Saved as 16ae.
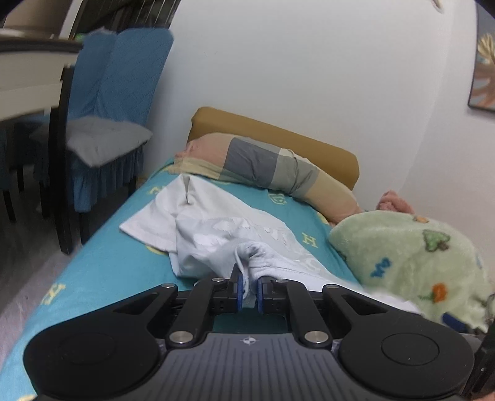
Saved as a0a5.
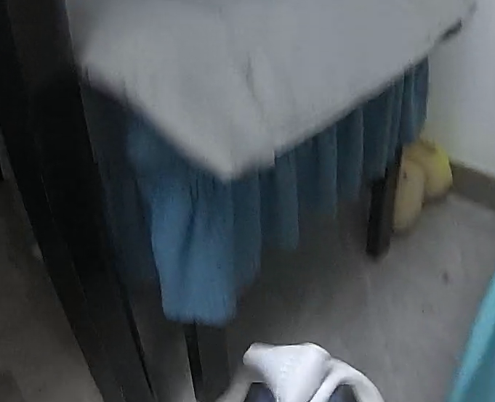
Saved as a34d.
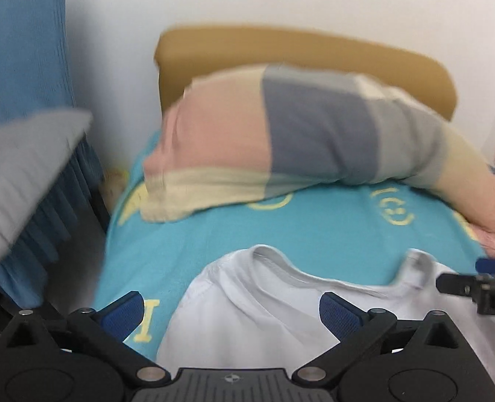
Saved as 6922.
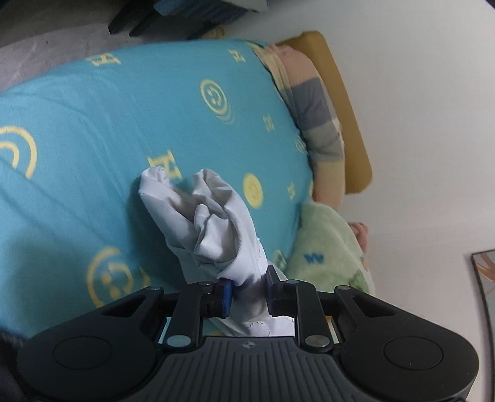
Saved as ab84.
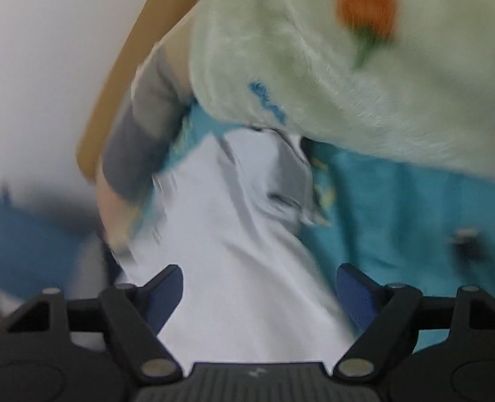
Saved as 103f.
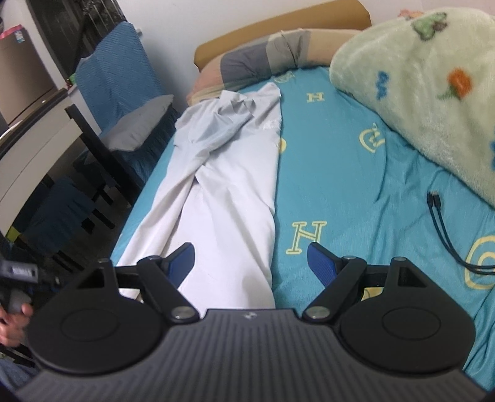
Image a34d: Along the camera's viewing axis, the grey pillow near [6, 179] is 11.1 inches out.
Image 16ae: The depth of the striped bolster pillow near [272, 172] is 28.5 inches.
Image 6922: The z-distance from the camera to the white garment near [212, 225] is 6.0 inches.
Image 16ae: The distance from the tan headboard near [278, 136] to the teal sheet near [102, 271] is 35.5 inches.
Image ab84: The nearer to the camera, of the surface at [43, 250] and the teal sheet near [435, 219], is the teal sheet near [435, 219].
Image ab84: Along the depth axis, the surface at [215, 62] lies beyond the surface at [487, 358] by 9.0 inches.
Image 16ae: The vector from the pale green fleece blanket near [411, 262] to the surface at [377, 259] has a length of 3.1 inches.
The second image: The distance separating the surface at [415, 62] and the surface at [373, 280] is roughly 15.9 inches.
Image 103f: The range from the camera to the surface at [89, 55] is 43.8 inches.
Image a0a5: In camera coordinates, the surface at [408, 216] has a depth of 32.3 inches.
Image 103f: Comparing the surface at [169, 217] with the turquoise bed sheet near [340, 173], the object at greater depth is the surface at [169, 217].
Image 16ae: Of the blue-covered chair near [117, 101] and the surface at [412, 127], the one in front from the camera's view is the blue-covered chair near [117, 101].
